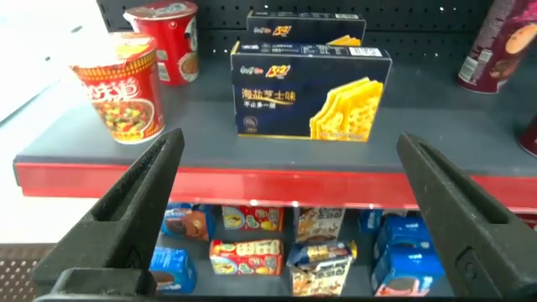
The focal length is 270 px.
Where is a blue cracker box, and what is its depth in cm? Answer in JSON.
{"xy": [308, 86], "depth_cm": 26.5}
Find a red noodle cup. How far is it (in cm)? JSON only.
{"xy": [116, 71], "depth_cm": 24.3}
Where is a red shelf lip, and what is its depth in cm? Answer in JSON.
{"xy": [364, 190], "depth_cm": 27.3}
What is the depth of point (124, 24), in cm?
47.0
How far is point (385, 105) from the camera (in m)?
0.362
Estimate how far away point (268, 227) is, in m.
0.635
